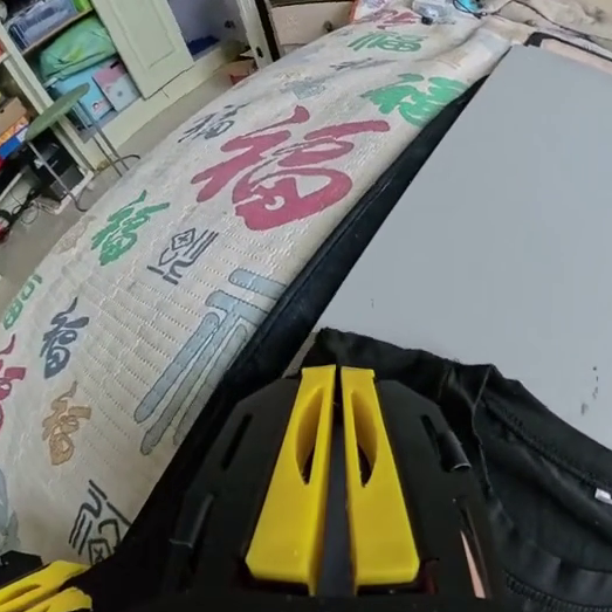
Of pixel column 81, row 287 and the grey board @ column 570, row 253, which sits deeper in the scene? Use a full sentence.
Seen from the camera, of pixel column 81, row 287 and the grey board @ column 570, row 253 the further one is pixel column 81, row 287.
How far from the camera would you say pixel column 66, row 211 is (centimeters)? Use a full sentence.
Pixel column 66, row 211 is at a depth of 178.1 centimeters.
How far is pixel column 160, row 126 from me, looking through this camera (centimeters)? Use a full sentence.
Pixel column 160, row 126 appears at a camera distance of 197.6 centimeters.
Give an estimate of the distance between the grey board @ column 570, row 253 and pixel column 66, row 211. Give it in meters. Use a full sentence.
A string stretched from the grey board @ column 570, row 253 to pixel column 66, row 211 would measure 2.398 meters.
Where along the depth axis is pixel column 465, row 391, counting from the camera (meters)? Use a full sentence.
Looking through the camera, pixel column 465, row 391 is about 0.146 meters away.
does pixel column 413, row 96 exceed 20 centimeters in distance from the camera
yes
